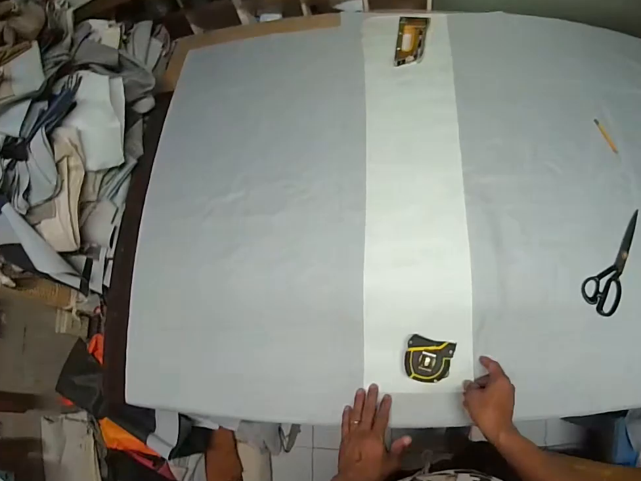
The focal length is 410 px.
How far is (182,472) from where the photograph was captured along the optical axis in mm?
1108

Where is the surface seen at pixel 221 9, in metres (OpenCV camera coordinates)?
(-0.313, -0.672, 1.019)

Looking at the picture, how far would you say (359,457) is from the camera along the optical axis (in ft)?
1.840

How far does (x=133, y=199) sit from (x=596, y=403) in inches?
43.55

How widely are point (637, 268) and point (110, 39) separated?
1.319 m

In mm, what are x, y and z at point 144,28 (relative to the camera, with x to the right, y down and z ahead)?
(-538, -622, 988)

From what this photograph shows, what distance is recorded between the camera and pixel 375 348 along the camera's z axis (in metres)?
0.687

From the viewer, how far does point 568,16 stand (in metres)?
0.810

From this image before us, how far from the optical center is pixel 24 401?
950 mm

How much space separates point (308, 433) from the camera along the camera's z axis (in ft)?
4.615

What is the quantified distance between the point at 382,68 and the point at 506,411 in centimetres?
77.9

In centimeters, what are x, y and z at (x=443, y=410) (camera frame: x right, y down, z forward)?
(20.1, 28.6, 61.3)

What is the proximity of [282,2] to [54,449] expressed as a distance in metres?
1.533

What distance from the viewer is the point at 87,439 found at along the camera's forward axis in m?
1.020

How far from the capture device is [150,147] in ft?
3.156

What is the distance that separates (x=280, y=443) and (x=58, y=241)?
1075 millimetres

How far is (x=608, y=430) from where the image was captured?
0.828 meters
